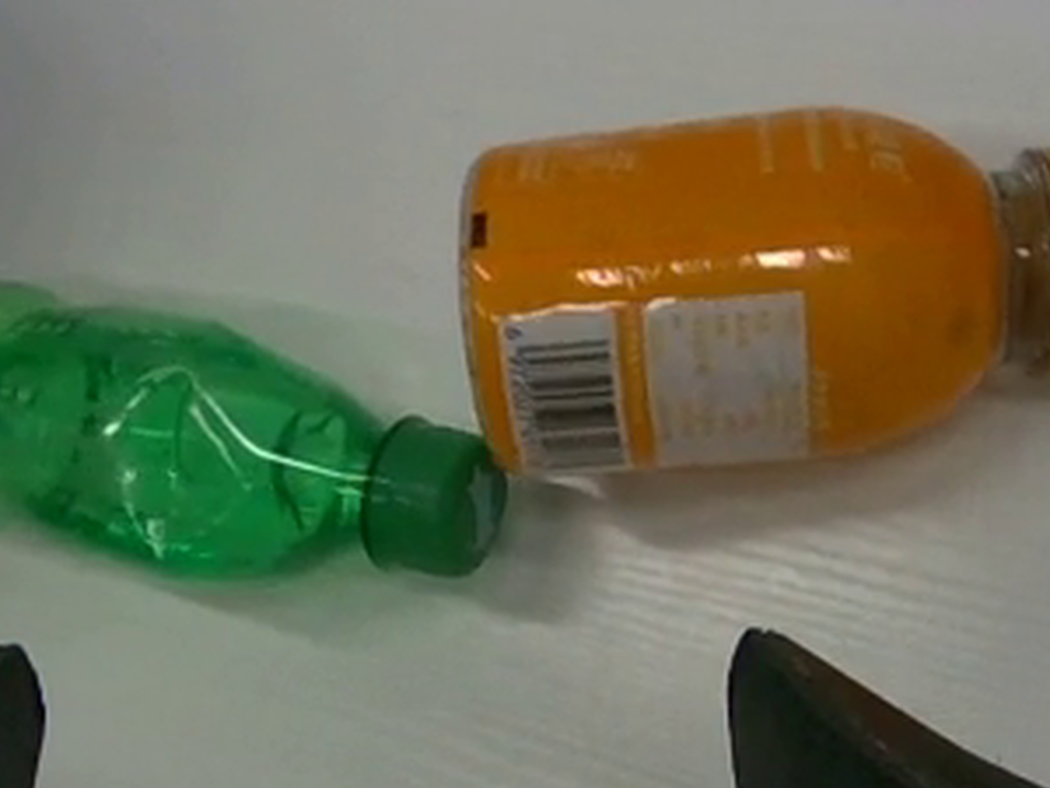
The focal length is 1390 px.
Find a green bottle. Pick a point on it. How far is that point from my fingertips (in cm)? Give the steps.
Where the fingertips would meet: pixel (381, 672), depth: about 14.9 cm
Green bottle: pixel (155, 439), depth: about 29.5 cm
Ahead = object depth - fingertip depth = 29.5 - 14.9 = 14.6 cm
Right of the fingertips: about -5.3 cm
Down from the fingertips: about -3.1 cm
Straight-line distance = sqrt(ahead^2 + right^2 + down^2) = sqrt(14.6^2 + (-5.3)^2 + (-3.1)^2) = 15.8 cm
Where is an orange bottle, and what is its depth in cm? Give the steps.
Pixel: (754, 288)
Opposite edges: (800, 110), (836, 455)
Size in the image = sqrt((836 - 800)^2 + (455 - 110)^2) = 347 px
Physical size: about 6.0 cm
Depth = focal length * physical size / size in the image = 1390 * 6.0 / 347 = 24.0 cm
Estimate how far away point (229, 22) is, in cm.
37.6
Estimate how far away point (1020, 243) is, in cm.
23.2
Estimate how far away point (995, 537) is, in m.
0.26
